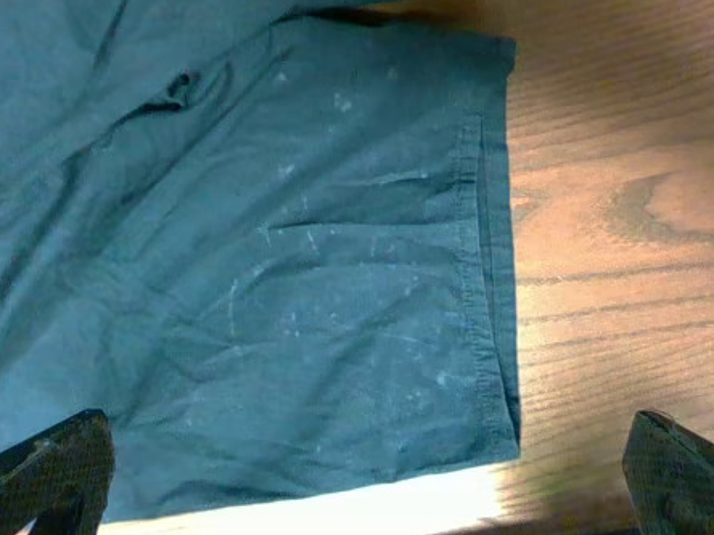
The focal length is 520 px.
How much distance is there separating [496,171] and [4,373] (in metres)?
0.329

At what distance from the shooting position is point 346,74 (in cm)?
28.4

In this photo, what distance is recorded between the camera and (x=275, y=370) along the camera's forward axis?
0.325 m

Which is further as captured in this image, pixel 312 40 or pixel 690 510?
pixel 312 40

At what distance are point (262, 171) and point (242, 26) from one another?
78mm

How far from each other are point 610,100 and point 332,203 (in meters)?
0.174

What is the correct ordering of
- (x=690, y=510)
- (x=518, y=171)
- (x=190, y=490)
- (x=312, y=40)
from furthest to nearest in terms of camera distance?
(x=190, y=490) > (x=518, y=171) > (x=312, y=40) > (x=690, y=510)

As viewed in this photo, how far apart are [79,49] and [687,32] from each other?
1.196 ft

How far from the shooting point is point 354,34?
11.06 inches

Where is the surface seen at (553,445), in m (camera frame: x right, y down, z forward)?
(0.120, 0.109, 0.316)

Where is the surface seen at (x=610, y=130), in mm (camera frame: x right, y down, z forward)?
(149, -80, 302)

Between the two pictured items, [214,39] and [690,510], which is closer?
[690,510]

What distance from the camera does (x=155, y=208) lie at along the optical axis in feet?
1.024

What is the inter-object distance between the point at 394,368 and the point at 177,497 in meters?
0.163

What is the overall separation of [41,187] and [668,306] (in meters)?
0.388

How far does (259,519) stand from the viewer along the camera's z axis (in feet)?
1.098

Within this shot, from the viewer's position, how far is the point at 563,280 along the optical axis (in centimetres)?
31.0

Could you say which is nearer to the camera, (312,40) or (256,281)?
(312,40)

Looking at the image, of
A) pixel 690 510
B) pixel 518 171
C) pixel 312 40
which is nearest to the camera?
pixel 690 510

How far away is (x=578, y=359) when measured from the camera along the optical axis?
0.312m

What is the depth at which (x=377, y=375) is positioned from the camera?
0.321m

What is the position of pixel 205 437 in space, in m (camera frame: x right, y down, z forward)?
(-0.096, 0.108, 0.332)

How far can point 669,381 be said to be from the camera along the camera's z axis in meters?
0.307
